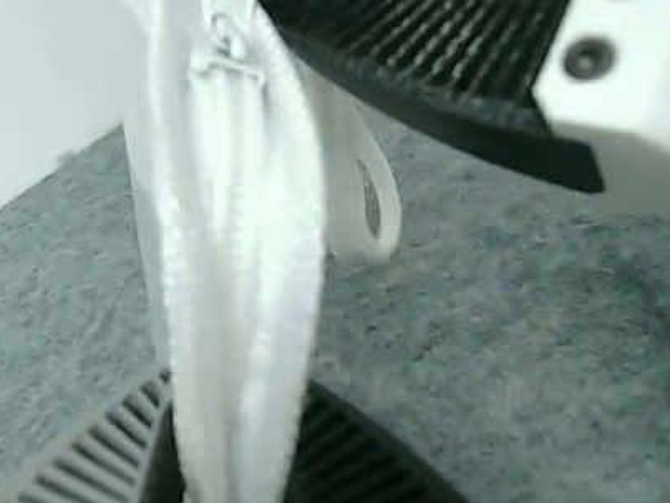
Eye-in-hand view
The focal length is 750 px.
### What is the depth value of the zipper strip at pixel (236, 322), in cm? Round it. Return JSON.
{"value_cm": 11}

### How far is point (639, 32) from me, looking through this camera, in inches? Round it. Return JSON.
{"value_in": 3}

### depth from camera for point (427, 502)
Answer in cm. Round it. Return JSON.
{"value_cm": 9}

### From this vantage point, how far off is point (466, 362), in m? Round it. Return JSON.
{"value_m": 0.27}

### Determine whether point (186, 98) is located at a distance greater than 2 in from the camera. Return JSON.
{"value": true}

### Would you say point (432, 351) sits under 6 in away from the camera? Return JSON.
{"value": false}

